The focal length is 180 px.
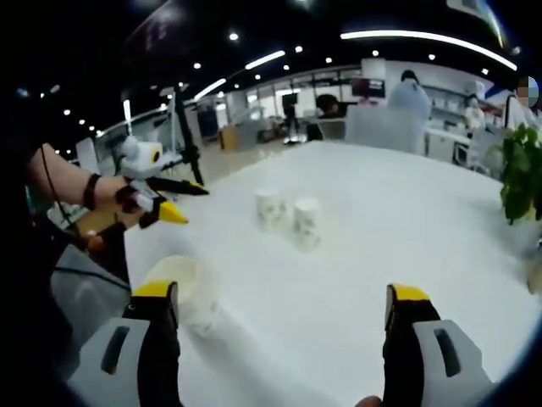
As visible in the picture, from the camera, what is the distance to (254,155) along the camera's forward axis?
14.475 ft

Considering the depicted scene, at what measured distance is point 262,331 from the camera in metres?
0.190

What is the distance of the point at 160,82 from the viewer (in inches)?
122.01

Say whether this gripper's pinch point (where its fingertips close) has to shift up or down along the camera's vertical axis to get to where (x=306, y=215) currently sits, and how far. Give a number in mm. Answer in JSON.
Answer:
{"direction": "up", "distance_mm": 40}

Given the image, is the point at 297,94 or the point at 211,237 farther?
the point at 297,94

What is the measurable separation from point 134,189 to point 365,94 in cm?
309.5

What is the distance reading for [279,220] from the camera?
0.370 meters

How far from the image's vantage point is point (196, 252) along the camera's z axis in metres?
0.345

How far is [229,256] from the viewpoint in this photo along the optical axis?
32.6cm

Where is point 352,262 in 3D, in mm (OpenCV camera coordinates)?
(120, 94, 272)

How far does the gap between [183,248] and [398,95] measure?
8.040 ft

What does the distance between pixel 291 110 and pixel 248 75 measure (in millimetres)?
2070

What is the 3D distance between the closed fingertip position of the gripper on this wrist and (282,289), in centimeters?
14.0

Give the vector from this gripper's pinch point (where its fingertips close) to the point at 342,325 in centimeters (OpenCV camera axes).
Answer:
(6.7, 9.6, 5.5)

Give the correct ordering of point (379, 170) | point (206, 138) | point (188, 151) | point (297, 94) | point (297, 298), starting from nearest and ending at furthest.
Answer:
point (297, 298) < point (379, 170) < point (188, 151) < point (297, 94) < point (206, 138)

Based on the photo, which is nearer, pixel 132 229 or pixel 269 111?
pixel 132 229

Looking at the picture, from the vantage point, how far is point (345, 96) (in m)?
4.377

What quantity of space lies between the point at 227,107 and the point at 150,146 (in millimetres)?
5753

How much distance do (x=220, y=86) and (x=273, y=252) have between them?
6172 mm

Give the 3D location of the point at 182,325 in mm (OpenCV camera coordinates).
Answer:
(-147, 178, 196)

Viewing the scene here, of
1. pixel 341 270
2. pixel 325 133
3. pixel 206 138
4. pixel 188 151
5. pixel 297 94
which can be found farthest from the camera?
pixel 206 138

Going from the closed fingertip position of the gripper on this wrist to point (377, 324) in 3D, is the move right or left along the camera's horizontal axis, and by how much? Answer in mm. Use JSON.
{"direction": "right", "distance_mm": 113}

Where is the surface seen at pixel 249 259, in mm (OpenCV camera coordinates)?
(-57, 96, 315)

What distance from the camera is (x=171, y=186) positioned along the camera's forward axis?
0.325 meters

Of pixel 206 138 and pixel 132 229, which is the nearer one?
pixel 132 229

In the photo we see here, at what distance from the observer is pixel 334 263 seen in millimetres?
279

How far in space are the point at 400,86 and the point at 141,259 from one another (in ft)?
8.593
